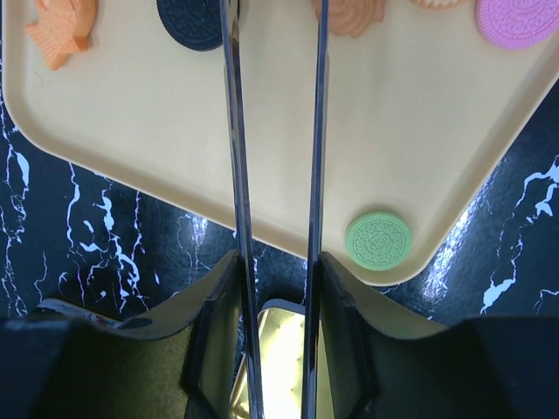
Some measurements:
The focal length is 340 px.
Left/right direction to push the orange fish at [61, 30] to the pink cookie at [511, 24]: right.
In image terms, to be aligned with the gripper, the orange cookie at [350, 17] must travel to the left.
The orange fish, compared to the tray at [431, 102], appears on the left side in the image.
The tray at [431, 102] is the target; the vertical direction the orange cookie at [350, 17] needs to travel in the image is down.
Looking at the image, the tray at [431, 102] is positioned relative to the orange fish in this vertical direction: down.
